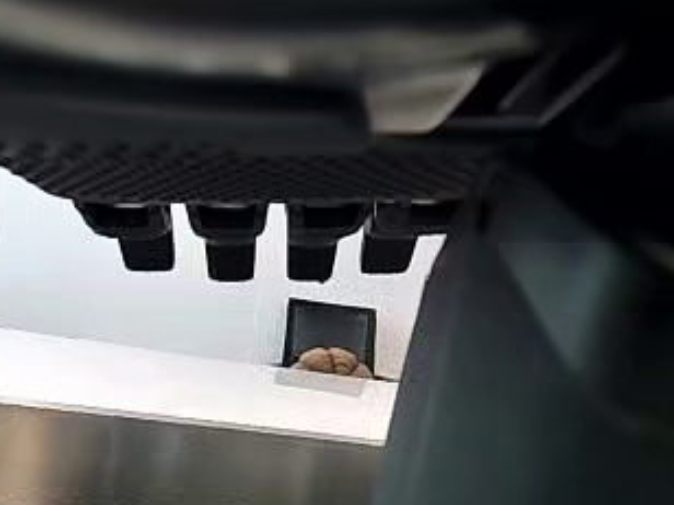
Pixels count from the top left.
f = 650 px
Prompt: Which lies at a shorter distance from the camera: point x=274, y=460 or point x=622, y=479?
Response: Point x=622, y=479.

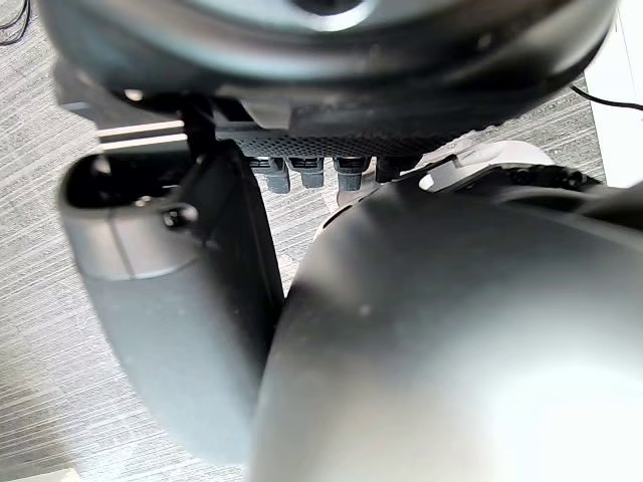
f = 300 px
Prompt: Which lies at a shorter distance from the camera: point x=582, y=162 or point x=244, y=390?
Response: Point x=244, y=390.

